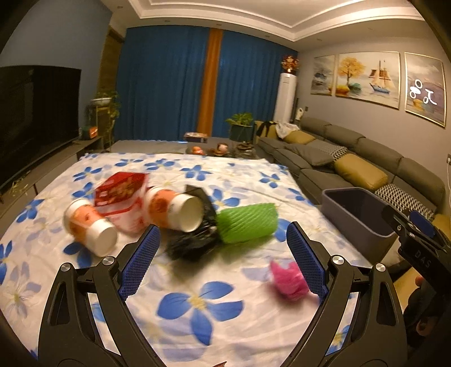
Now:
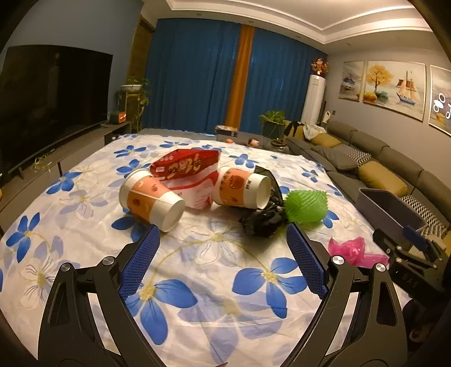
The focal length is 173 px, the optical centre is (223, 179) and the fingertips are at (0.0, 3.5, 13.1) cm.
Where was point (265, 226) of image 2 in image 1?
[190, 250]
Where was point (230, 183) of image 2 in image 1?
[156, 206]
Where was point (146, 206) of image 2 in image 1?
[83, 234]
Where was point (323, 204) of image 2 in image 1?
[270, 218]
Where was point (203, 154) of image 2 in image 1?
[134, 178]
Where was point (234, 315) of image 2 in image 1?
[156, 337]
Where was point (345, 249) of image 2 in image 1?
[285, 274]
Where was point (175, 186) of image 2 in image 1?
[115, 210]
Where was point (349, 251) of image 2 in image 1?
[291, 277]
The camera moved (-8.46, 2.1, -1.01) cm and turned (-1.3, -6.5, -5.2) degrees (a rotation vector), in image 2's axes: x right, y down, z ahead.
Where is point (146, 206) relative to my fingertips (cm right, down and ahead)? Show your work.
Same point in image 1: (83, 234)
Lens distortion: too large to triangulate
Estimated depth ≈ 20.3 cm
Right of the camera ≈ -9.8 cm
Down from the camera ≈ 3.4 cm
From the fingertips = (right, down, depth) − fingertips = (-9.8, 3.4, 20.3) − (0.0, 3.5, 13.1) = (-9.8, -0.1, 7.2) cm
If I closed now, would that point be between the fingertips? no
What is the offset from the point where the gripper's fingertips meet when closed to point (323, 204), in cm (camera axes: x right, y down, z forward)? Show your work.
Same point in image 1: (270, 218)
Lens distortion: too large to triangulate
Estimated depth ≈ 28.6 cm
Right of the camera ≈ 19.1 cm
Down from the camera ≈ 4.8 cm
From the fingertips = (right, down, depth) − fingertips = (19.1, 4.8, 28.6) − (0.0, 3.5, 13.1) = (19.1, 1.3, 15.5) cm
If I closed now, would that point be between the fingertips? no
